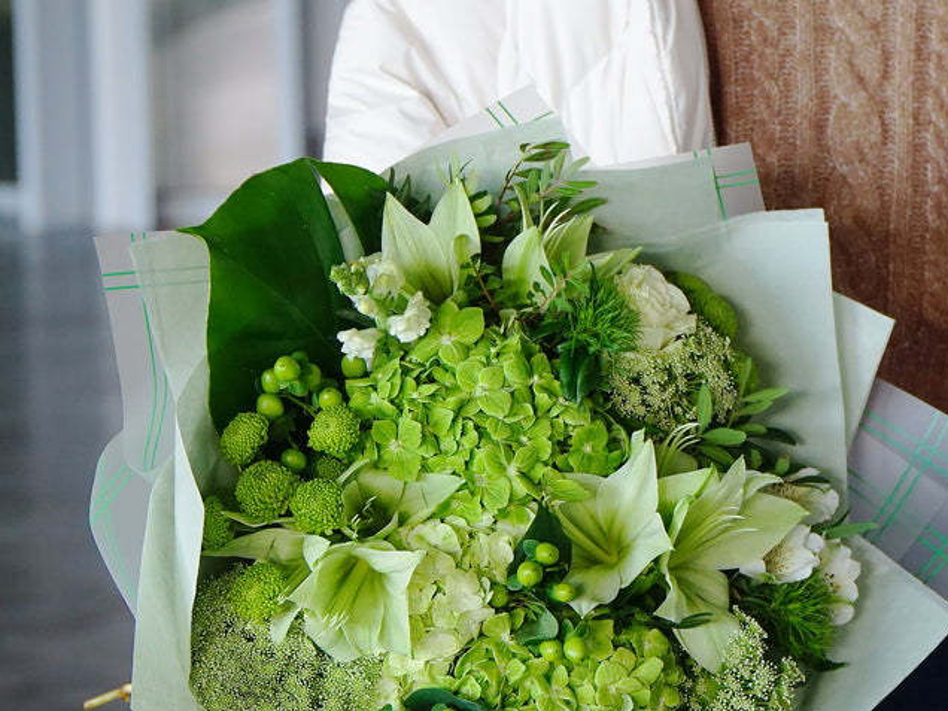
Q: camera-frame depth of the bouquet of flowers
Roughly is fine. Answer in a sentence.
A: That's 85 centimeters.
